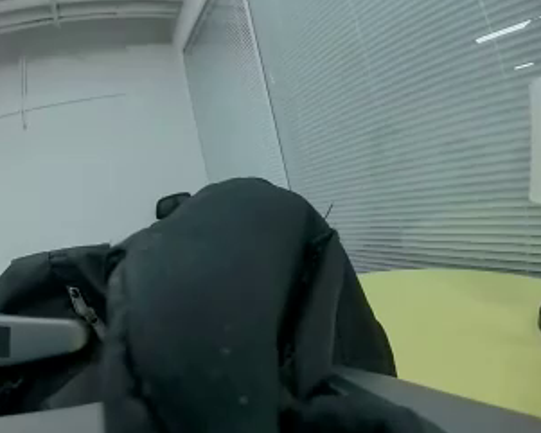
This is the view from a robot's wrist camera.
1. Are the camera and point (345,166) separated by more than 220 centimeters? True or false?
false
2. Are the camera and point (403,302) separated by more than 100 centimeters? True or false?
false
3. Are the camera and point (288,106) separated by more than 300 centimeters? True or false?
false
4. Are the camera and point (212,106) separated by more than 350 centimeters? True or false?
false
